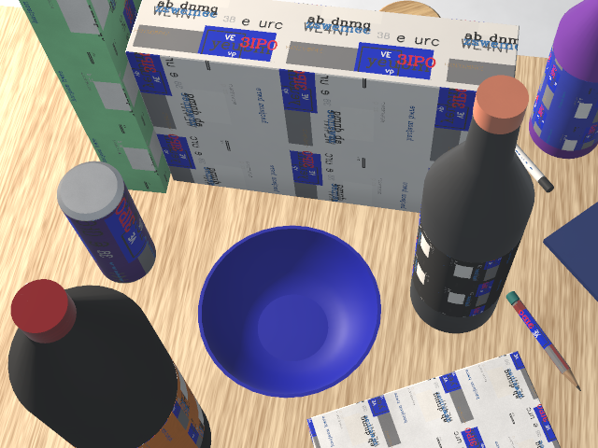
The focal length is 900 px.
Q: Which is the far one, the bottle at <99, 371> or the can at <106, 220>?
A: the can
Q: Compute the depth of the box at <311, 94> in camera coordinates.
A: 0.684 m
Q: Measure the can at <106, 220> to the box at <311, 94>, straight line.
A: 0.187 m
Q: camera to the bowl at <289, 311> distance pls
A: 0.786 m
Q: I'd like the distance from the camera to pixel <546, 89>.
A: 0.784 m
